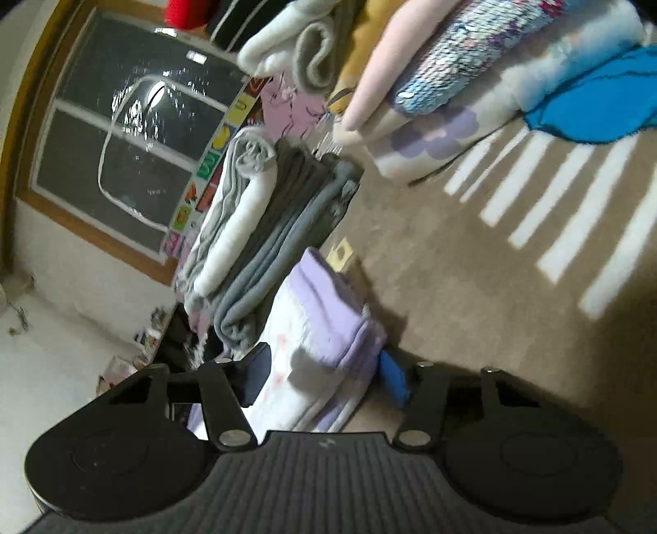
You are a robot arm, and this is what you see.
Out of the point at x=533, y=365 and the white floral cotton garment near x=320, y=353, which one is the farther away?
=> the white floral cotton garment near x=320, y=353
Say the depth of the brown blanket near x=472, y=296.
=> 11.4 centimeters
How far is the point at x=409, y=386 from where the picture was taken?
=> 8.9 centimeters
How much distance lies between the white floral cotton garment near x=320, y=353 and the brown blanket near x=472, y=296, point to point?
=> 7.0 centimeters
what is distance of the point at x=536, y=226 to the camera
=> 9.5 centimeters
Tell me which of the point at x=478, y=266 and the point at x=334, y=172 sits nearer to the lens.
=> the point at x=478, y=266
Compute the depth of the point at x=161, y=232 in camera coordinates.
=> 163.5 centimeters
Find out if the point at x=117, y=182 is farther than 200 centimeters from the camera
Answer yes or no.
=> no
